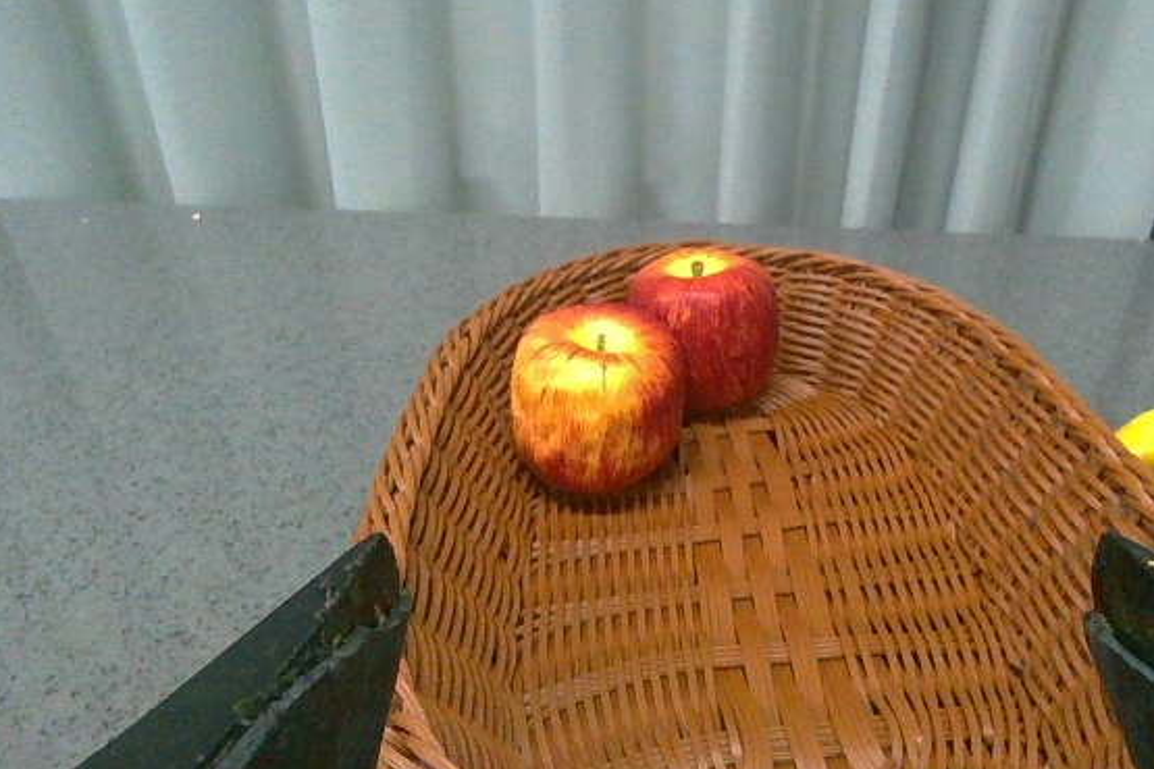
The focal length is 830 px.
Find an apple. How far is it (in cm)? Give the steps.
Pixel: (714, 296)
Edges: (678, 249), (756, 394)
Span in the image = √((756 - 678)² + (394 - 249)²) = 165 px
Physical span ≈ 7.4 cm
Distance from the camera = focal length · physical span / span in the image = 830 · 7.4 / 165 = 37.2 cm
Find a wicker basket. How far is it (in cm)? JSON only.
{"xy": [807, 645], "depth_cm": 26.9}
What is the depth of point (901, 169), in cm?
65.1
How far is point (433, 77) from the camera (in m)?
0.634
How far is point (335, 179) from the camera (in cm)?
65.5
